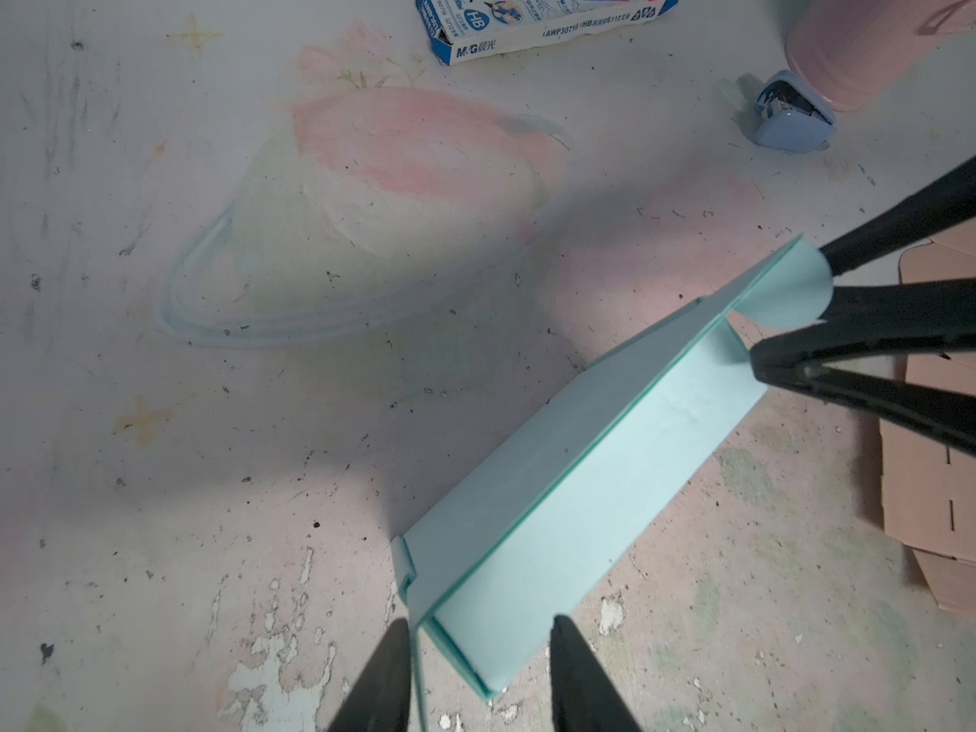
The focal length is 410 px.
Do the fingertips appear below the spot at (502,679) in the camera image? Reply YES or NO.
NO

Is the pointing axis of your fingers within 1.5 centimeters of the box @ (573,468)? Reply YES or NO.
NO

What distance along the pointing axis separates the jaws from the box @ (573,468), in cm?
3.9 centimeters

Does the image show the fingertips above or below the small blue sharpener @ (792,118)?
below

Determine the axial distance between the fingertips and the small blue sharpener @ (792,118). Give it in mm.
297 millimeters

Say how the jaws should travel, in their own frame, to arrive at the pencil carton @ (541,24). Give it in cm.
right by 4.9 centimeters, up by 17.8 centimeters, forward by 30.3 centimeters

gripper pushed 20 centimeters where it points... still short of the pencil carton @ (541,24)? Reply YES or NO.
YES

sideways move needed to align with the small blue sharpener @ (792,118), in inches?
right by 9.4 inches

